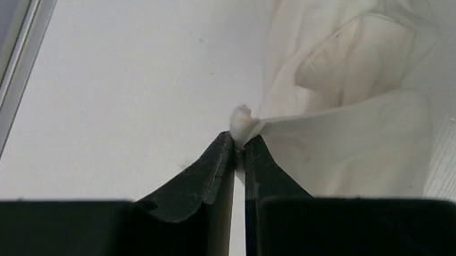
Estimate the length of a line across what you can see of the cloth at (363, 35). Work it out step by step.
Actual size ≈ 15.7 cm
Endpoints: (265, 40), (435, 33)
Apparent size = √((435 - 265)² + (40 - 33)²) = 170 px
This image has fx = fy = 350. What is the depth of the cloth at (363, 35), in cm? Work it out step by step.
Depth = focal length × actual size / apparent size = 350 × 15.7 / 170 = 32.3 cm
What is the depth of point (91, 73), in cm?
41.9
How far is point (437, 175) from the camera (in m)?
0.310
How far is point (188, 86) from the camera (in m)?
0.381
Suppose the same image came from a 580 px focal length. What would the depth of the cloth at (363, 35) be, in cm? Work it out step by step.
Depth = focal length × actual size / apparent size = 580 × 15.7 / 170 = 53.6 cm
